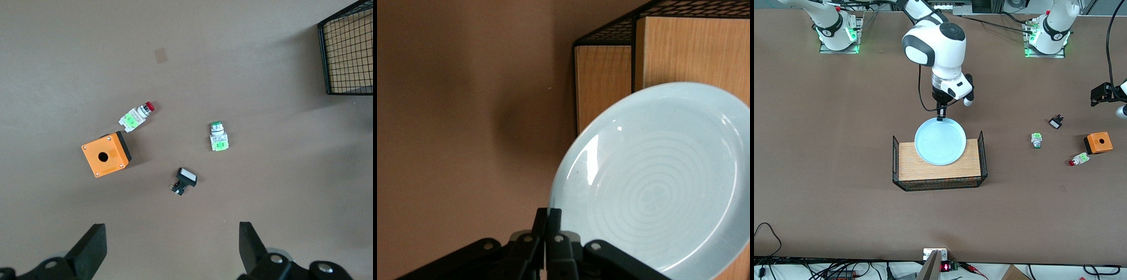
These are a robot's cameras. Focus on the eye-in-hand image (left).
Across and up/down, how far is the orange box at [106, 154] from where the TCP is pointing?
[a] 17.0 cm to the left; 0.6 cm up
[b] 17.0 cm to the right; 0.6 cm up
[a]
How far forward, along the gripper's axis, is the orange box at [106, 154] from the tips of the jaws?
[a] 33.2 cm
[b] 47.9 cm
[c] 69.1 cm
[a]
